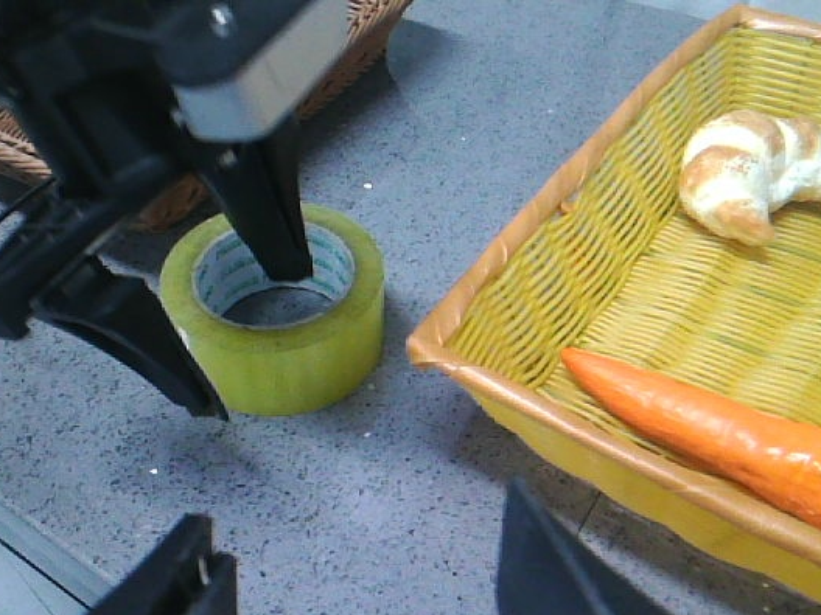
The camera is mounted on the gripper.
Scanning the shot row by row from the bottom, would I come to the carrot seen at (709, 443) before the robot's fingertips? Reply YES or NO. NO.
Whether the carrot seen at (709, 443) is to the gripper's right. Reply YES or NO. YES.
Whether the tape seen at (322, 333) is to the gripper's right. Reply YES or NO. NO.
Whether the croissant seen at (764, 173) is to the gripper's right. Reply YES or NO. YES.
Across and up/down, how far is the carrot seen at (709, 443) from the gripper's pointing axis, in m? 0.143 right, then 0.073 down
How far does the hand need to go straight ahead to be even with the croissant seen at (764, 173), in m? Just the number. 0.332
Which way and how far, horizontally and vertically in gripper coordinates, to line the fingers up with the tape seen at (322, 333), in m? 0.016 left, then 0.043 down
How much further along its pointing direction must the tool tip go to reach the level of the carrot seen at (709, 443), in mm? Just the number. 184
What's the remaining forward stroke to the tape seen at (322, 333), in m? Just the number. 0.235
